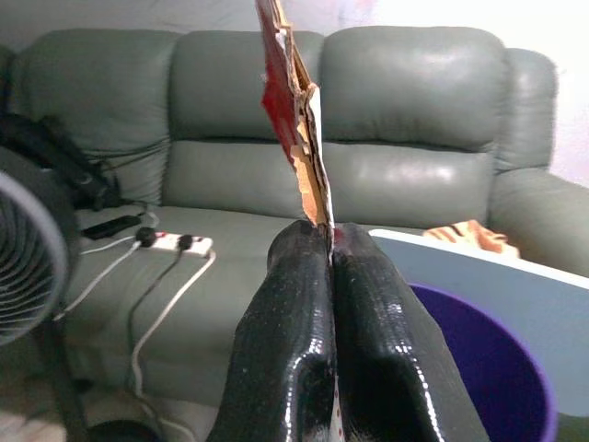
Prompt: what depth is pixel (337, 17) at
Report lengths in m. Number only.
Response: 1.297

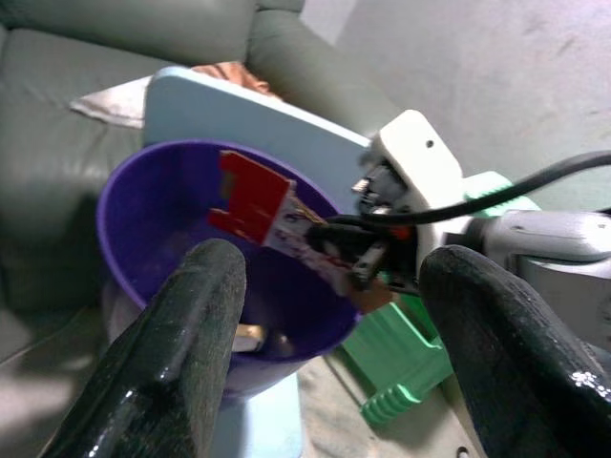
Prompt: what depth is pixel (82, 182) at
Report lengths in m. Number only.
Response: 0.555

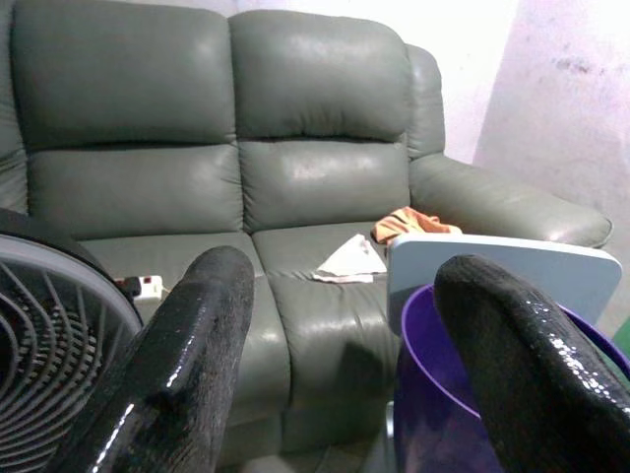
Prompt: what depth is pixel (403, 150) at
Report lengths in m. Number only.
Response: 1.267

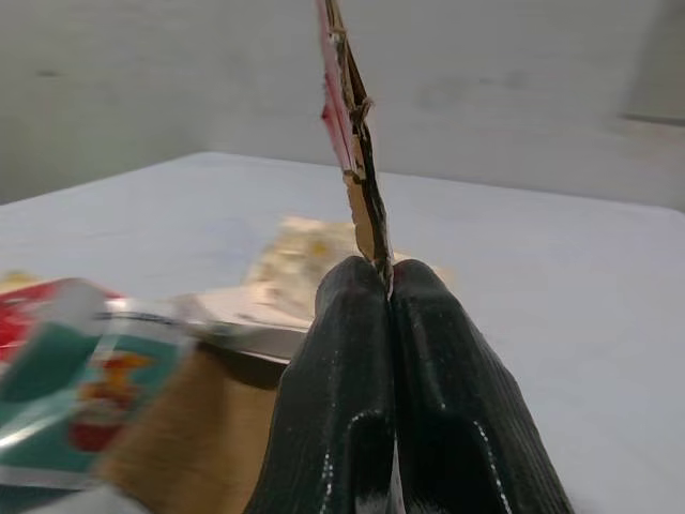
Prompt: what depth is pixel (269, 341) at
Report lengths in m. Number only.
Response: 0.213

